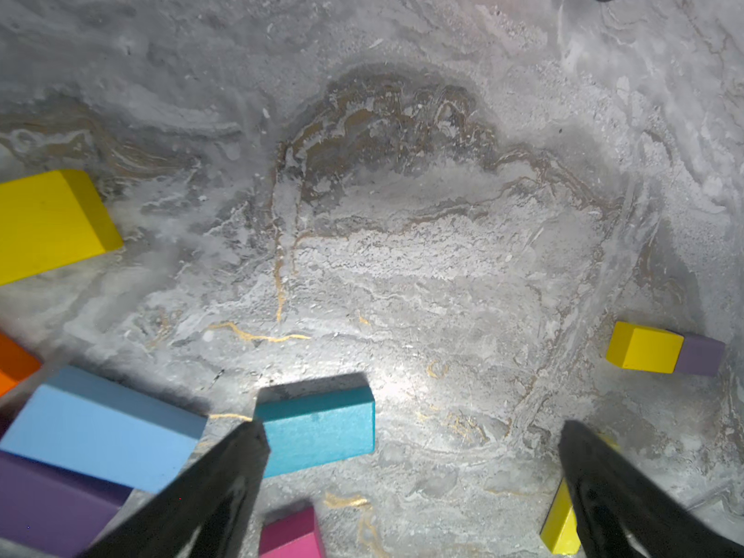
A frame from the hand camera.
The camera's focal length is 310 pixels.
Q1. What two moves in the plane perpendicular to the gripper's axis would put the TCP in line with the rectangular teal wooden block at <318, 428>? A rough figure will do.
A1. The alignment correction needed for the rectangular teal wooden block at <318, 428> in the gripper's frame is 2 in to the left and 2 in down.

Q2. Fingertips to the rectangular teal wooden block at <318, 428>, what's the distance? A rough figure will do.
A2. The separation between the fingertips and the rectangular teal wooden block at <318, 428> measures 3 in.

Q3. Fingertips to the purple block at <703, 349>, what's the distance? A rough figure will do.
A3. The separation between the fingertips and the purple block at <703, 349> measures 11 in.

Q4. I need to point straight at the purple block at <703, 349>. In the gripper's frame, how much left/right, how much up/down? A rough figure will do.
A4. The alignment correction needed for the purple block at <703, 349> in the gripper's frame is 9 in to the right and 3 in down.

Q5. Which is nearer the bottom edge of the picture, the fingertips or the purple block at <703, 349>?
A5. The fingertips are closer to the bottom edge than the purple block at <703, 349>.

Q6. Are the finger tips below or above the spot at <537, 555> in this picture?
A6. The finger tips appear above the spot at <537, 555> in the picture.

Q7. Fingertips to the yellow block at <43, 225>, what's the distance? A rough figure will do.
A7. The separation between the fingertips and the yellow block at <43, 225> measures 6 in.

